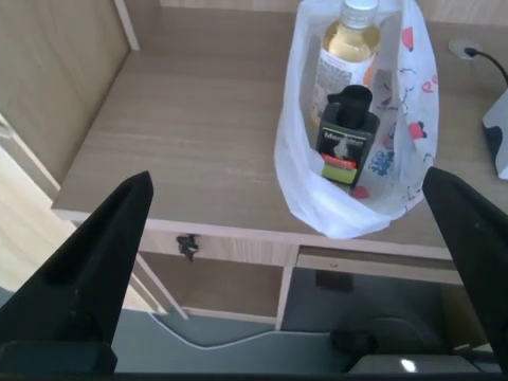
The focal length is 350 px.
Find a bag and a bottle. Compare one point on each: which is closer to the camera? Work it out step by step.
Bag: at (344, 215), depth ≈ 36.0 cm
Bottle: at (351, 41), depth ≈ 40.2 cm
Compare the depths: 36.0 < 40.2
Closer: bag
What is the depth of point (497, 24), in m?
0.67
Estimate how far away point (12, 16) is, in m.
0.39
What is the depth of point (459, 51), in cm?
62.1
